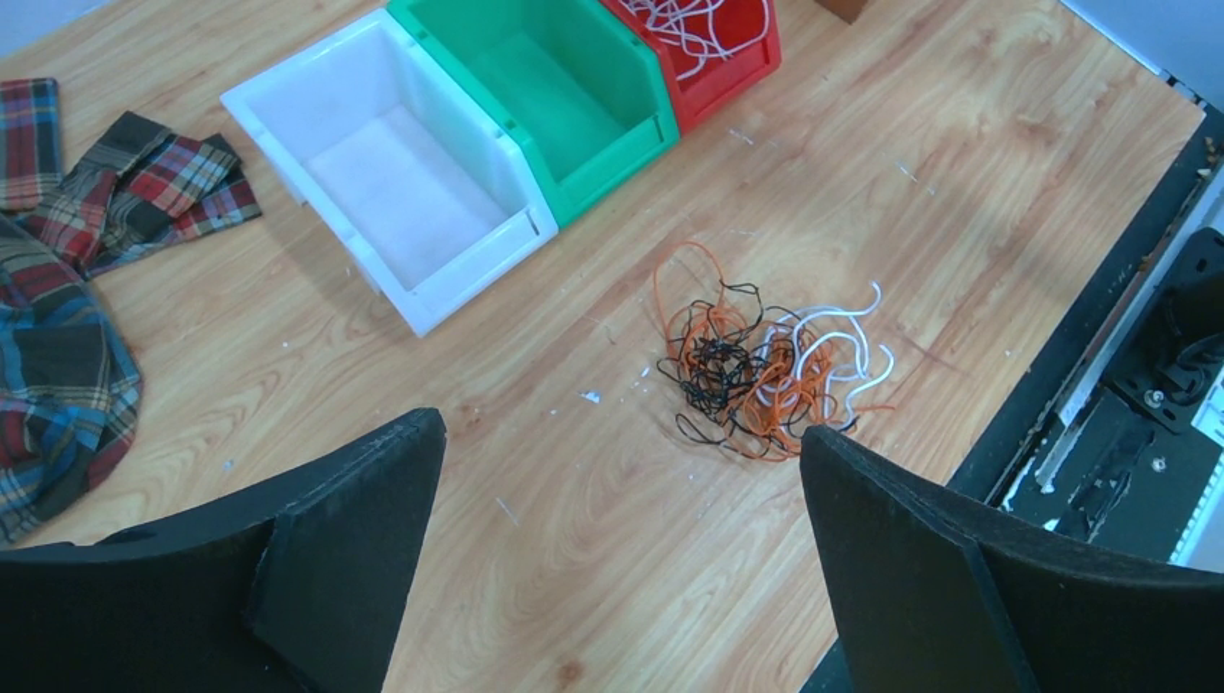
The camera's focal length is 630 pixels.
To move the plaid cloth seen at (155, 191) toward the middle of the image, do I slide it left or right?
right

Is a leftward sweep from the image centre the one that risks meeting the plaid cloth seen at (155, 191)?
yes

